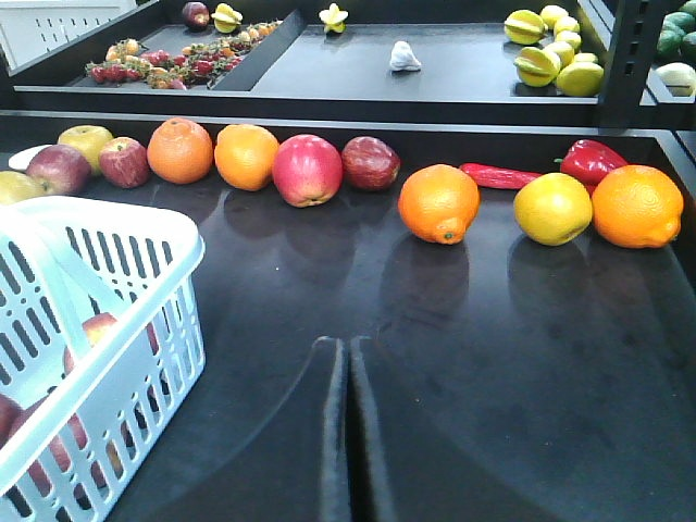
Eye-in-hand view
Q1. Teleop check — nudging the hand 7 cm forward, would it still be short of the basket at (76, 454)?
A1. yep

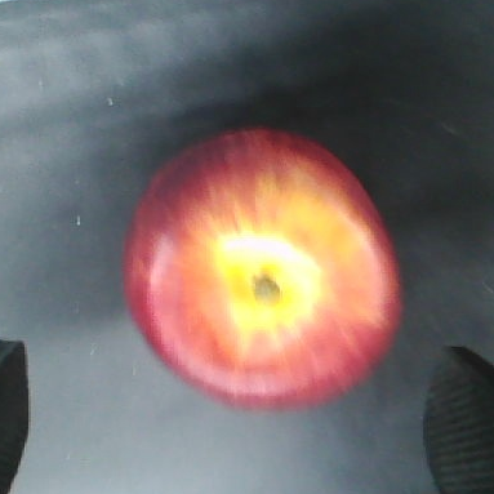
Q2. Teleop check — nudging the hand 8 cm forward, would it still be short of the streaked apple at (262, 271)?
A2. nope

